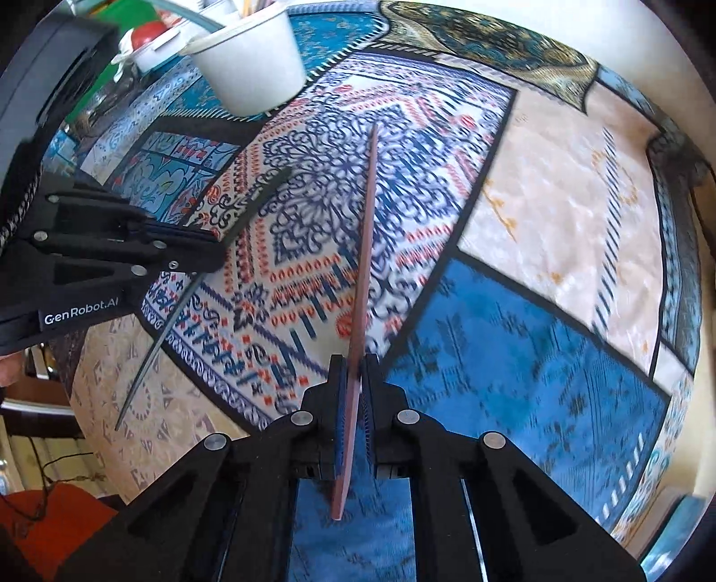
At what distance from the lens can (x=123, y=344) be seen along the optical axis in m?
0.156

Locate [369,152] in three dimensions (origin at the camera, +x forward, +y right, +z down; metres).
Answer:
(0.162, 0.012, -0.093)

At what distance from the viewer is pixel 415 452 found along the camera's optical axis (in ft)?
0.219

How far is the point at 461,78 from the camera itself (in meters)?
0.176

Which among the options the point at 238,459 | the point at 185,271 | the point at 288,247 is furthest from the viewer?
the point at 288,247

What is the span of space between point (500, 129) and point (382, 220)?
0.123m

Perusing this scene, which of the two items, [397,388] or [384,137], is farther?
[384,137]

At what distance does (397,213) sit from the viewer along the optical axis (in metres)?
0.146

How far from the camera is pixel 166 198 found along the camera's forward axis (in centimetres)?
18.7

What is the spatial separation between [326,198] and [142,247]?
0.106 metres

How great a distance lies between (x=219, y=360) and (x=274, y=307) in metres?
0.045

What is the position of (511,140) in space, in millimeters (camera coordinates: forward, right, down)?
(150, 115, -111)

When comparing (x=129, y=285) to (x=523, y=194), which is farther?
(x=523, y=194)

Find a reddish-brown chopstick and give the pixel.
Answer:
[364,232]

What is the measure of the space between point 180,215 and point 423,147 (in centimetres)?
18.2

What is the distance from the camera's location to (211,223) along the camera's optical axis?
168 mm

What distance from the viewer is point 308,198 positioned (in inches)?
6.25

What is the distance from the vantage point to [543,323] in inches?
4.61
